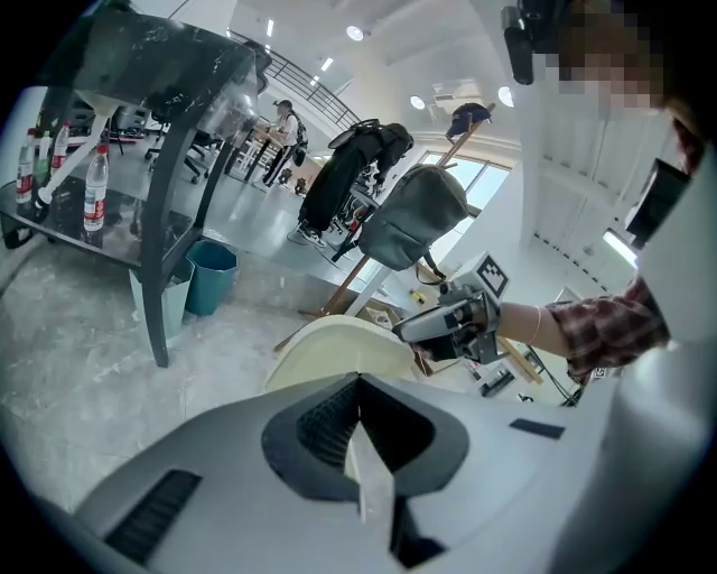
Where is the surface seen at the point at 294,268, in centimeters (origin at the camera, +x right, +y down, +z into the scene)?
(-36.5, -13.3, 93.1)

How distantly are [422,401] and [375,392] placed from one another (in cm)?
2.9

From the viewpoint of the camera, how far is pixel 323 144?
4.59 m

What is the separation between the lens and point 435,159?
181.24 inches

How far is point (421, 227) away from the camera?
61.2 centimetres

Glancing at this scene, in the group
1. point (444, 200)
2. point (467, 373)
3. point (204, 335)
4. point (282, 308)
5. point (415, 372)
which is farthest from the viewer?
point (467, 373)

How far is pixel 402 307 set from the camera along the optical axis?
1.84 meters

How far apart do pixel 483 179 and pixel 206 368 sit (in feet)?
19.91

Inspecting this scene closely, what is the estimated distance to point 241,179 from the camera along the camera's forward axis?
78.33 inches

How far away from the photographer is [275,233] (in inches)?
45.66

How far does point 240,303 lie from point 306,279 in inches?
16.38

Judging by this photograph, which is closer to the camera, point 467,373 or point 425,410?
point 425,410

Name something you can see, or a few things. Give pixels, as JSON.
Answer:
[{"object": "lid", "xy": [343, 343]}]

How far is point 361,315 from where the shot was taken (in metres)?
1.18

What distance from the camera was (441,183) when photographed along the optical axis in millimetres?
453

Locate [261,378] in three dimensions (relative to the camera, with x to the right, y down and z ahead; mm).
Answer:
(-413, 373, 624)

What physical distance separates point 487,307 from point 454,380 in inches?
92.19

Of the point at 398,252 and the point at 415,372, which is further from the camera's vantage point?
the point at 415,372
